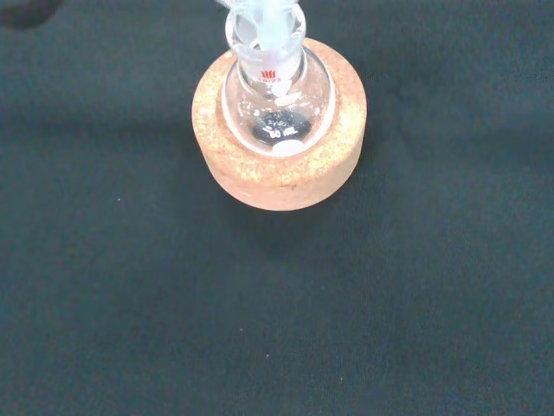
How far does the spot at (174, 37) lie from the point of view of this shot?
The depth of the spot at (174, 37) is 11.4 in.
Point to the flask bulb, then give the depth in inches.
(277, 108), 8.6 in
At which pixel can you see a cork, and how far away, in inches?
(279, 169), 8.9 in
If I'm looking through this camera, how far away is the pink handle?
I don't see a pink handle.
